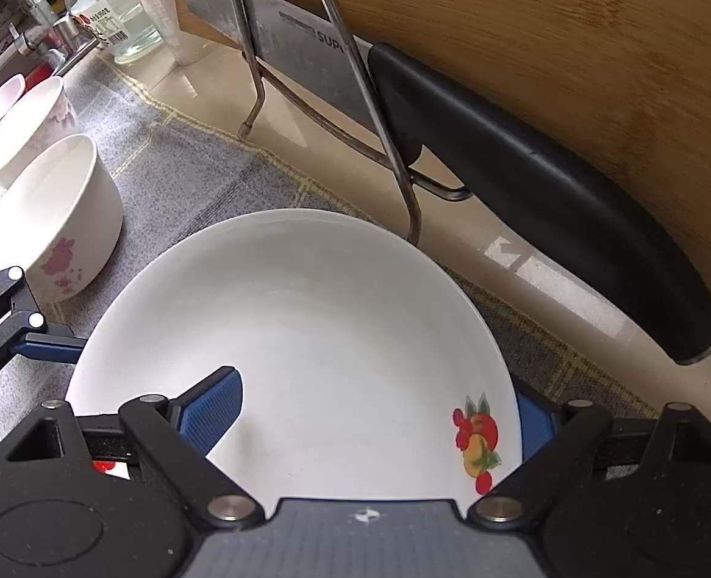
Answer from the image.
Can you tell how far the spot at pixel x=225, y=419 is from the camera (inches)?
That's 5 inches.
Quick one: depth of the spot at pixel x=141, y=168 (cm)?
28 centimeters or so.
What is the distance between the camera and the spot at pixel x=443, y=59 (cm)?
I'd say 13 centimeters.
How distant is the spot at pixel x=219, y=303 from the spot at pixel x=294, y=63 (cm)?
They're about 11 centimeters apart.
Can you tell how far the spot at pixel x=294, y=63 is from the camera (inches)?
That's 7 inches.
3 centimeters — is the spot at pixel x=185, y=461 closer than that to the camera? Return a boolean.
False
